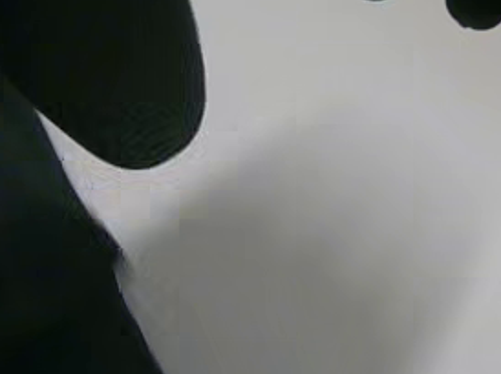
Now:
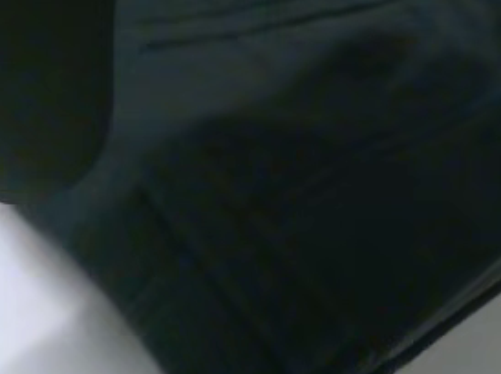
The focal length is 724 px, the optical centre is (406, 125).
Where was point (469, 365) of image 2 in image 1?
out of view
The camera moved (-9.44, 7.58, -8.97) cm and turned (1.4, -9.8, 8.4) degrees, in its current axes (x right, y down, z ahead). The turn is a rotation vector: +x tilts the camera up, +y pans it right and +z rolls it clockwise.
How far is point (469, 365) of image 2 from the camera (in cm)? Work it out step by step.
Same point in image 1: out of view, so can't triangulate
Depth ≈ 17.4 cm
